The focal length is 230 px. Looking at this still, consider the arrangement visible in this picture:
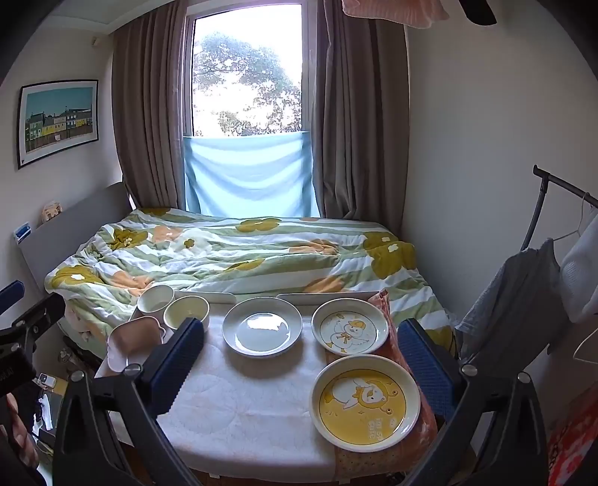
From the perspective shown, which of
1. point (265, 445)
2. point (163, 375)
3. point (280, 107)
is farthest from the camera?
point (280, 107)

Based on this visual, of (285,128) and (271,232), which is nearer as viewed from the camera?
(271,232)

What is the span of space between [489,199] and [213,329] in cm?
106.4

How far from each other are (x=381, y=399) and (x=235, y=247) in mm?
1024

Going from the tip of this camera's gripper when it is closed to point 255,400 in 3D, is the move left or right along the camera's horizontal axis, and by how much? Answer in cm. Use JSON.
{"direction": "left", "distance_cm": 7.9}

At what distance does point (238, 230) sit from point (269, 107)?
1009 millimetres

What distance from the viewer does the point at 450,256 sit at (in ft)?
3.185

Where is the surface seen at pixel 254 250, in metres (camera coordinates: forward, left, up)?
(1.152, 0.227, 0.023)

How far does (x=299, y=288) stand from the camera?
36.26 inches

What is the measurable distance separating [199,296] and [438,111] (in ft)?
4.697

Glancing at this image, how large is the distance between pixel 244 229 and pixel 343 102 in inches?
40.92

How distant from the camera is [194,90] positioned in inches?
54.26

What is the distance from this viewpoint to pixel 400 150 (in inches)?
52.81

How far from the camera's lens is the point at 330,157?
4.869ft

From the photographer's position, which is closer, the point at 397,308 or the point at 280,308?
the point at 280,308

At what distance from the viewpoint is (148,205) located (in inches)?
62.84

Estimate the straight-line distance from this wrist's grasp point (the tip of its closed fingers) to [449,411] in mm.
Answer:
94

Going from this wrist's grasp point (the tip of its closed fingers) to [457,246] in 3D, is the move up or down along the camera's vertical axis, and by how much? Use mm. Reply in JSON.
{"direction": "up", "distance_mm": 75}

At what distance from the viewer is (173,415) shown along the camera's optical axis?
297 mm

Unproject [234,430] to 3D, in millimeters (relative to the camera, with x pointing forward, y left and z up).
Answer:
(292, 109, -298)

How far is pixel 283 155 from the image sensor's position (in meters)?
1.589

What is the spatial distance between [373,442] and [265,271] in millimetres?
730

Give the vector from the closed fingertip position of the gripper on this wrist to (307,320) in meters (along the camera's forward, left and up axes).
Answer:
(0.402, -0.019, -0.119)

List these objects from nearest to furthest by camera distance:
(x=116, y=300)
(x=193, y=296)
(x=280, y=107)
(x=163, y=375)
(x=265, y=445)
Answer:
1. (x=163, y=375)
2. (x=265, y=445)
3. (x=193, y=296)
4. (x=116, y=300)
5. (x=280, y=107)

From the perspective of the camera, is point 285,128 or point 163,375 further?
point 285,128

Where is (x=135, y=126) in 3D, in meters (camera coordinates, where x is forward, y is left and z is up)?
(1.303, 1.346, 1.056)

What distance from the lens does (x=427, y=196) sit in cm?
117.1
